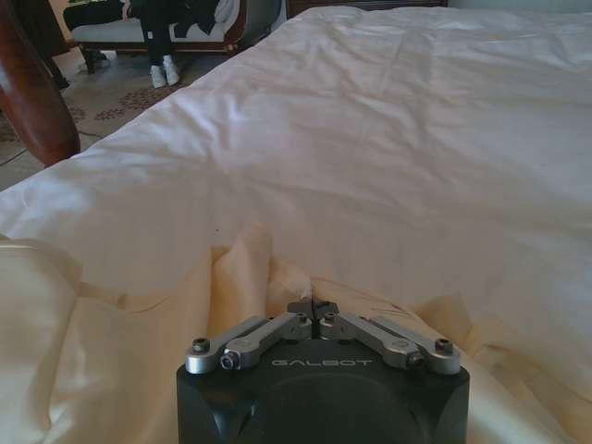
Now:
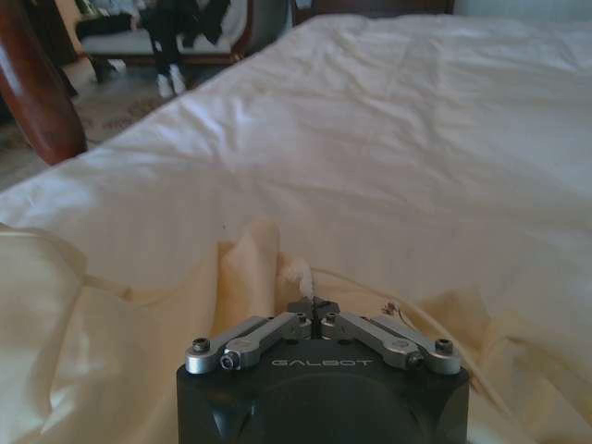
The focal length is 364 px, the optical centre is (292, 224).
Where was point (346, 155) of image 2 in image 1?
[338, 156]
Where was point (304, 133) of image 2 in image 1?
[297, 133]
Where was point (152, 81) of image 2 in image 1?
[144, 72]
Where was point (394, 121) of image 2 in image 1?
[386, 120]
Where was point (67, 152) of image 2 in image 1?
[60, 150]
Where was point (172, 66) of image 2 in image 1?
[165, 57]
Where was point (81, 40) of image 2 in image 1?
[72, 30]
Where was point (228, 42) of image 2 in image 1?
[222, 30]
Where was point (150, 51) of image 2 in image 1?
[142, 40]
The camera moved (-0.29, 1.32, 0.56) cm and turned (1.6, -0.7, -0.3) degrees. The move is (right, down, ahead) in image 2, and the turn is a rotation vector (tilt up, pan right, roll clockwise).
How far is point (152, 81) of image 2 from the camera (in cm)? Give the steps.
Same point in image 1: (144, 72)
Lens distortion: small
Corrected for the turn = (144, 72) rotated by (-1.6, 0.7, 0.3) degrees = (152, 84)
Disparity in y = 84 - 81 = 3 px, too small to triangulate
Depth by eye: about 333.1 cm
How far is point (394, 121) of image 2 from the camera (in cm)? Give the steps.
Same point in image 1: (386, 120)
Lens distortion: small
Corrected for the turn = (386, 120) rotated by (-1.6, 0.7, 0.3) degrees = (391, 131)
Disparity in y = 131 - 121 = 10 px
Pixels from centre = 131 - 224 = -93 px
Depth = (focal length * move down - pixels from centre * move ahead) / disparity = (364 * 1.32 - (-93) * 0.56) / 10 = (480.48 - (-52.08)) / 10 = 532.56 / 10 = 53.3 cm
